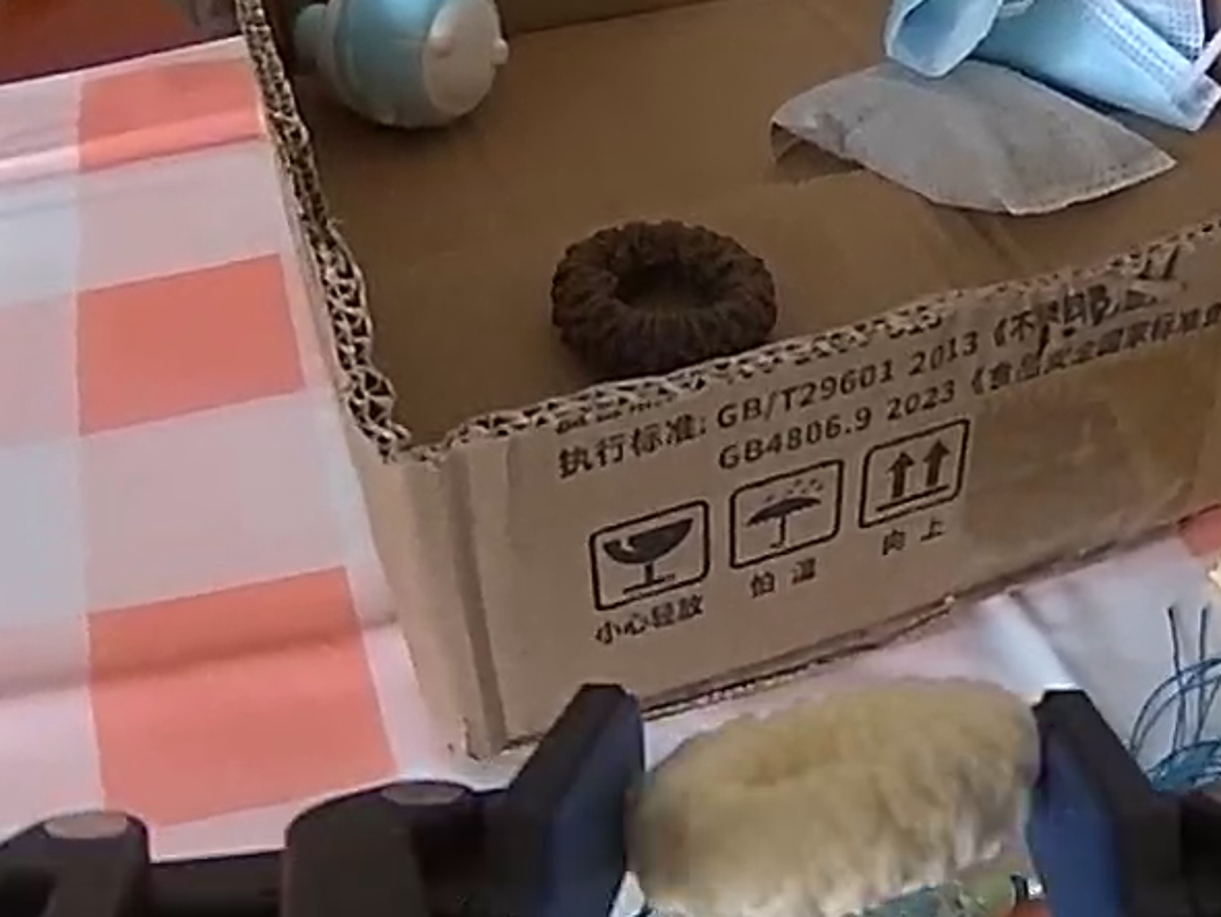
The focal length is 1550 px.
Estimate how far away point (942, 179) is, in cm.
37.0
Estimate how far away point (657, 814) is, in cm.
13.2
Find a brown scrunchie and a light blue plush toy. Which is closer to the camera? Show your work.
Brown scrunchie: at (652, 299), depth ≈ 33.2 cm
Light blue plush toy: at (412, 46), depth ≈ 37.1 cm
Depths: 33.2 < 37.1
Closer to the camera: brown scrunchie
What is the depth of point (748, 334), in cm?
32.3
